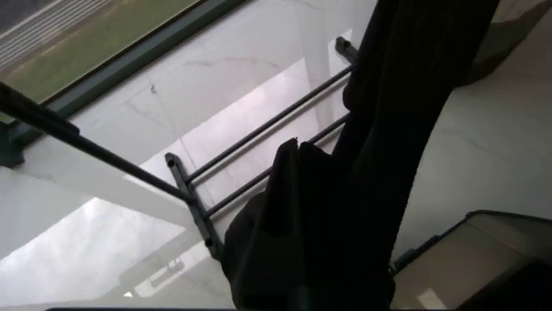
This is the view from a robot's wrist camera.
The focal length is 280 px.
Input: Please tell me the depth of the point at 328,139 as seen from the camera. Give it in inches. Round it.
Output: Maybe 32 in.
